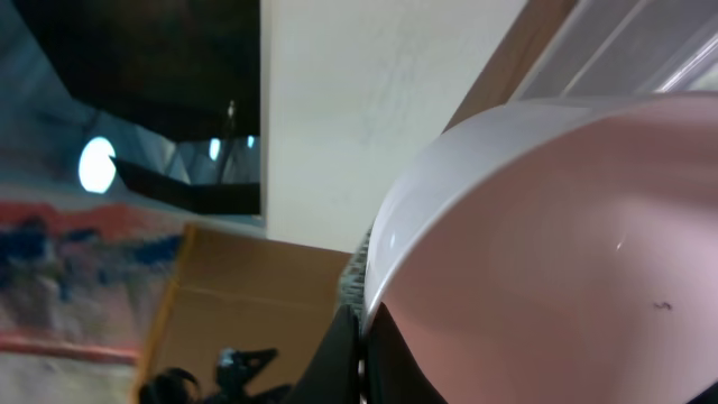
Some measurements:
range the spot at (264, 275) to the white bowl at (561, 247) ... 119.3 cm
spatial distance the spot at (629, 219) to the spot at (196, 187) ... 110.2 cm
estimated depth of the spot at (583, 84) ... 27.4 cm
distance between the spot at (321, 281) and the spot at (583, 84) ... 110.8 cm
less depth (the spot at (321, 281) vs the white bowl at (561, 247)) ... the white bowl at (561, 247)
